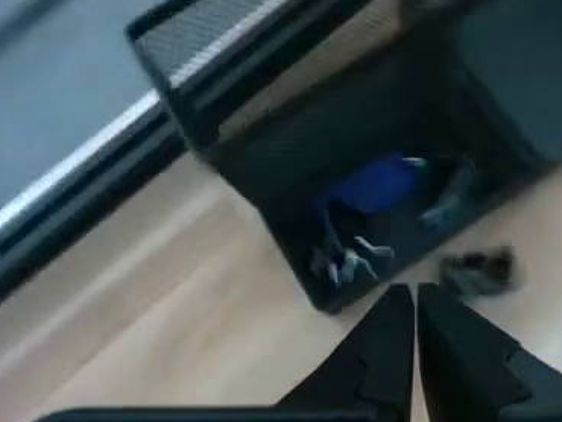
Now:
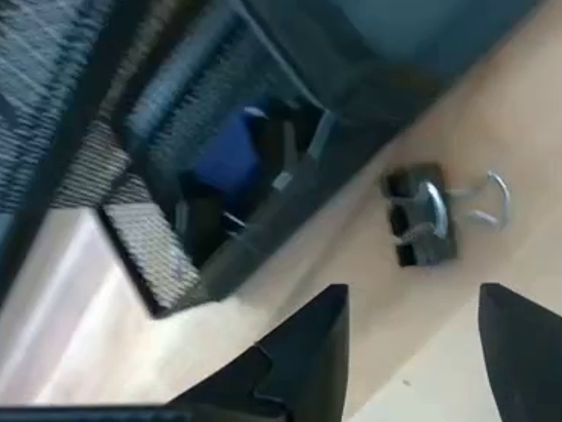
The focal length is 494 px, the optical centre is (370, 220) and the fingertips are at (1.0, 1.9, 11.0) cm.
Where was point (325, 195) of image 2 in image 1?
[447, 236]
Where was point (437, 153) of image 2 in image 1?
[513, 237]
